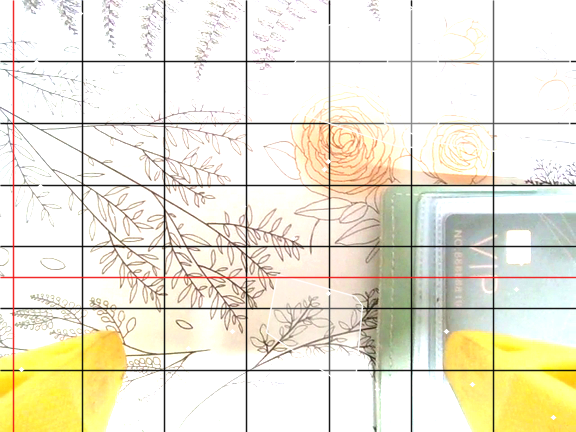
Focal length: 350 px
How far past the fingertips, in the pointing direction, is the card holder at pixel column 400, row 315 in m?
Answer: 0.022
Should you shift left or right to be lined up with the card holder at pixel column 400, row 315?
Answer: right
